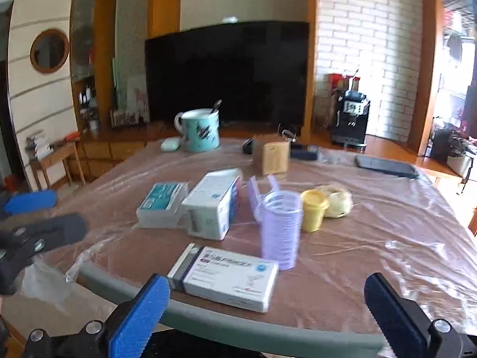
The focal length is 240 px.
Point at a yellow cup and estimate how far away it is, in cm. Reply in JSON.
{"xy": [315, 203], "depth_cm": 26.4}
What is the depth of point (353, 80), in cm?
140.6
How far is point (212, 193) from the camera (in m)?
0.267
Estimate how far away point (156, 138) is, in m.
1.600
